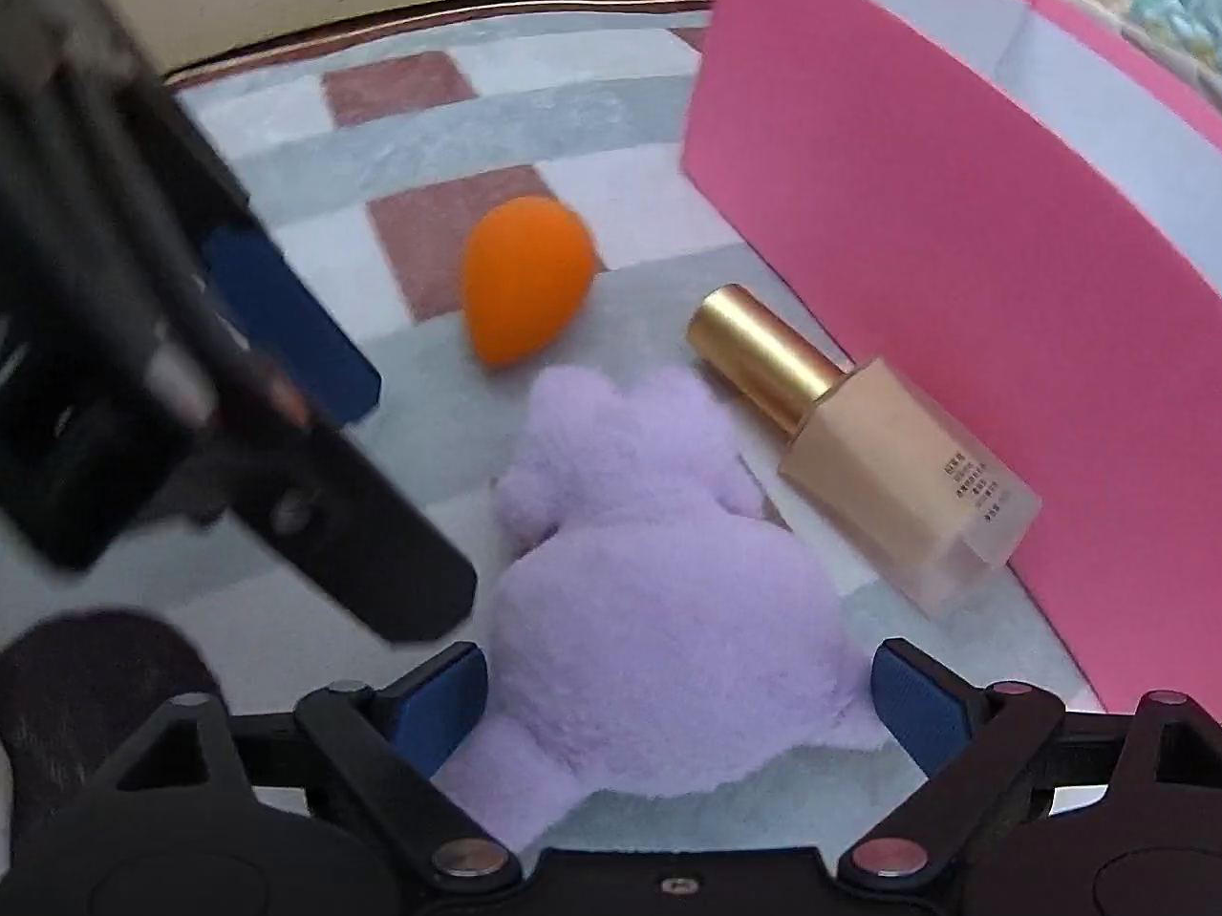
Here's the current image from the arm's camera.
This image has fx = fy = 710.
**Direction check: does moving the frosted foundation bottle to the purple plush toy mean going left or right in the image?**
Left

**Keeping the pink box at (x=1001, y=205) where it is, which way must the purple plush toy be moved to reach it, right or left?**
Right

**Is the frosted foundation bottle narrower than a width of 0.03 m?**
Nope

